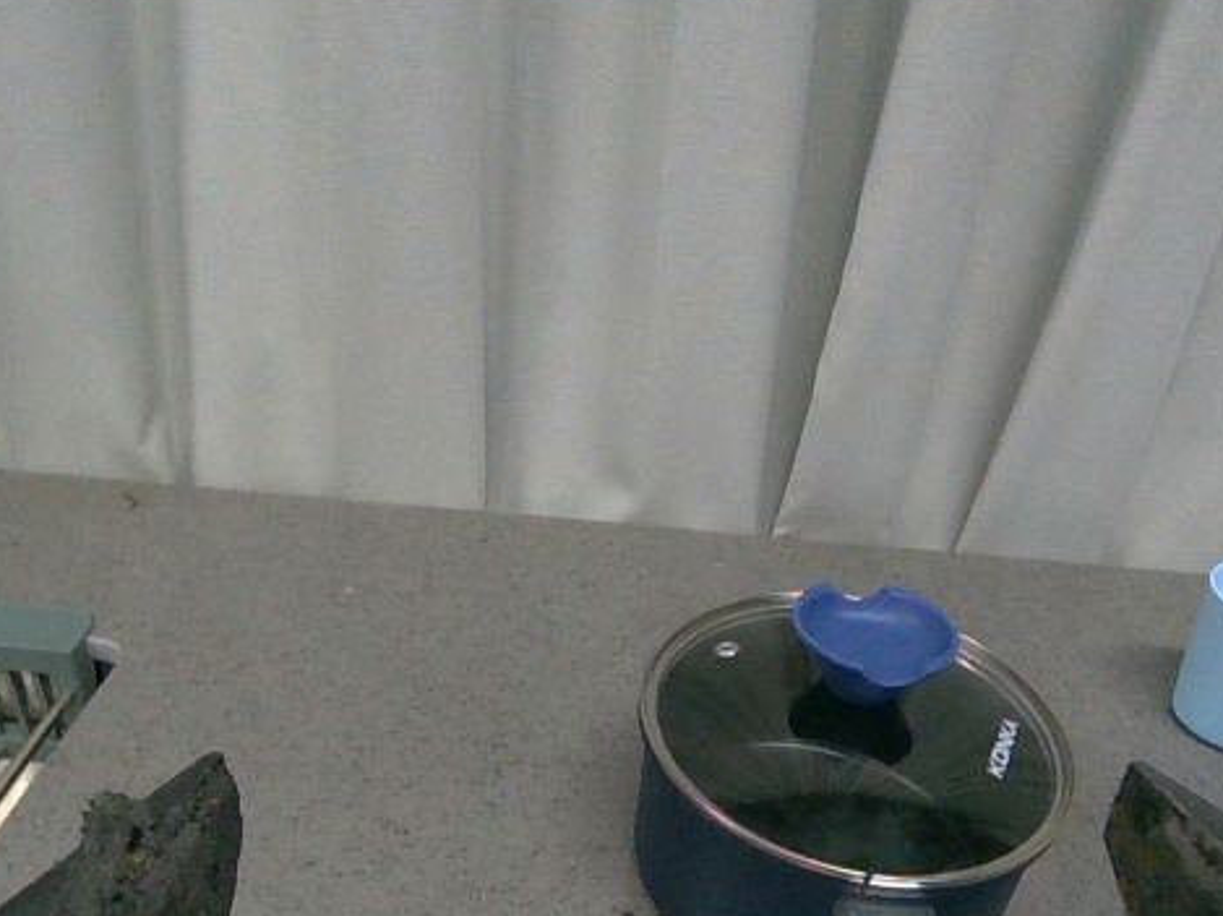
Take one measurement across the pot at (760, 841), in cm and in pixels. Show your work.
Physical size ~ 13.8 cm
Edge pixels: (649, 894), (1006, 901)
Size in the image = sqrt((1006 - 649)**2 + (901 - 894)**2) = 357 px
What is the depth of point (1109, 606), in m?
0.679
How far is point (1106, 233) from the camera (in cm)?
57.8
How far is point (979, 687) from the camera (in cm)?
44.7
